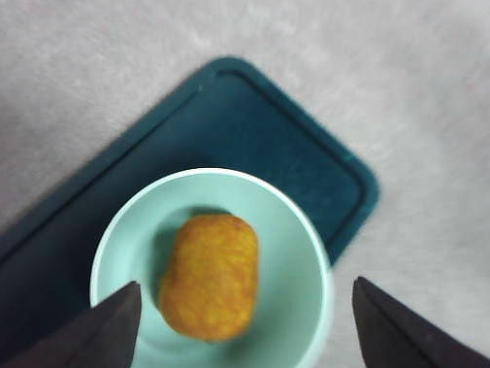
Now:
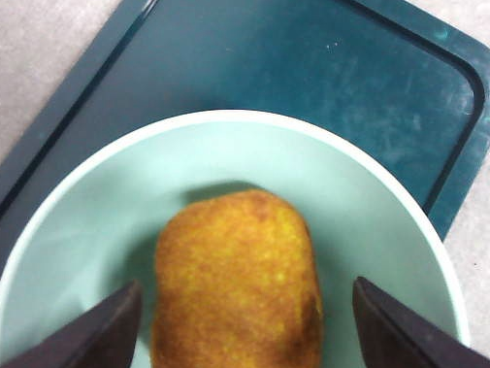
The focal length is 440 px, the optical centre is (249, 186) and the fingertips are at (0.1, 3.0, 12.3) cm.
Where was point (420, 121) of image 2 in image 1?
[328, 202]
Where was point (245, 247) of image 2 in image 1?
[227, 240]
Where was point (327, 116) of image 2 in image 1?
[278, 186]
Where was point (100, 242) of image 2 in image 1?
[143, 228]
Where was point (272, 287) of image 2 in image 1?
[237, 263]
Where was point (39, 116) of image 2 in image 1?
[107, 148]
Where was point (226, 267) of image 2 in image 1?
[216, 248]
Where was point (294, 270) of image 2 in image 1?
[250, 258]
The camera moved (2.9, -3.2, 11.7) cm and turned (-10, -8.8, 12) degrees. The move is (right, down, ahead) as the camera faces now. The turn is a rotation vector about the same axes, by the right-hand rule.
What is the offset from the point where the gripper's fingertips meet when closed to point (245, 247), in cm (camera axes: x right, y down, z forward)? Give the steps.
Same point in image 1: (227, 240)
Lens distortion: small
Without the rotation = (227, 240) rotated by (10, 8.8, -12) degrees = (298, 160)
Parallax in y = 160 − 247 = -87 px
Pixels from centre = 160 − 186 = -26 px
Depth = (focal length × move down − pixels from centre × move ahead) / parallax = (440 × (-3.2) − (-26) × 11.7) / (-87) = (-1408 − (-304.2)) / (-87) = -1103.8 / (-87) = 12.7 cm
Right of the camera = (x − centre x) × depth / focal length = (245 − 249) × 12.7 / 440 = -0.1 cm
Down from the camera = (y − centre y) × depth / focal length = (247 − 186) × 12.7 / 440 = 1.8 cm
Offset = (right, down, depth) − fingertips = (-0.1, 1.8, 12.7) − (0.1, 3.0, 12.3) = (-0.2, -1.2, 0.4) cm
If I closed now, would that point be between the fingertips? maybe
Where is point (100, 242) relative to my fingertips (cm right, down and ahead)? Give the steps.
Same point in image 1: (143, 228)
Lens distortion: small
Without the rotation = (143, 228) rotated by (10, 8.8, -12) degrees = (215, 165)
Parallax in x = 215 − 100 = 115 px
Pixels from centre = 215 − 249 = -34 px
Depth = (focal length × move right − pixels from centre × move ahead) / parallax = (440 × 2.9 − (-34) × 11.7) / 115 = (1276 − (-397.8)) / 115 = 1673.8 / 115 = 14.6 cm
Right of the camera = (x − centre x) × depth / focal length = (100 − 249) × 14.6 / 440 = -4.9 cm
Down from the camera = (y − centre y) × depth / focal length = (242 − 186) × 14.6 / 440 = 1.9 cm
Offset = (right, down, depth) − fingertips = (-4.9, 1.9, 14.6) − (0.1, 3.0, 12.3) = (-5.0, -1.1, 2.3) cm
If I closed now, would that point be between the fingertips? no
